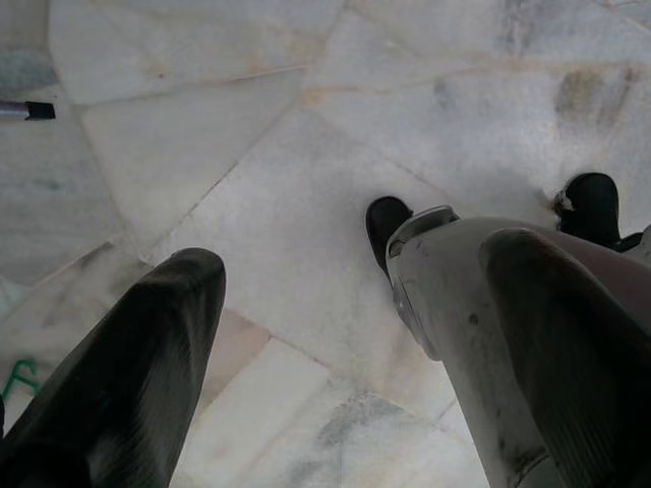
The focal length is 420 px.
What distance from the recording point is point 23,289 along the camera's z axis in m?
0.636

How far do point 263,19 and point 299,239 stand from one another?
30.6cm

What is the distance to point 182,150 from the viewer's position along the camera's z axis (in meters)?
0.589

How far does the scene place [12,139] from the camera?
1.947ft

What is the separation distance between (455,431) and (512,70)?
0.543 meters

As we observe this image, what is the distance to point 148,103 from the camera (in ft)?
1.898

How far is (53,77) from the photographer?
57.6cm

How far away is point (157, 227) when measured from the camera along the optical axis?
609 mm

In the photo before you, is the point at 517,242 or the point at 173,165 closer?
the point at 517,242

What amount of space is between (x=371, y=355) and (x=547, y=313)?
22.73 inches

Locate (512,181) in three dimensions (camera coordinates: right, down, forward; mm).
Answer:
(258, -91, 586)

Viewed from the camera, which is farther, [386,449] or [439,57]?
[386,449]

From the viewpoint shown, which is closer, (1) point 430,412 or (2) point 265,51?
(2) point 265,51

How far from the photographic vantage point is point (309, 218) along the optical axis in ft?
1.972

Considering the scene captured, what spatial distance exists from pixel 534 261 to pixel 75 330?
72.6 centimetres

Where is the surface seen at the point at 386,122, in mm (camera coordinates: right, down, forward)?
(77, -172, 577)

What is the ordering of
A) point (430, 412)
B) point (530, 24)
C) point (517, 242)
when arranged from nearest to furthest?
point (517, 242)
point (530, 24)
point (430, 412)

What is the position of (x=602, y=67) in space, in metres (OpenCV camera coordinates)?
(0.371, -0.244, 0.560)

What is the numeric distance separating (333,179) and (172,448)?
53.6 centimetres

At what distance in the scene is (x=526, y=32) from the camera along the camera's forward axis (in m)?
0.555

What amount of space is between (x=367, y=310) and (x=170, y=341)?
1.847 feet

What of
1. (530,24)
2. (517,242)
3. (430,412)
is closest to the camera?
(517,242)

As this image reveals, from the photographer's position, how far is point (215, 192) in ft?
1.963
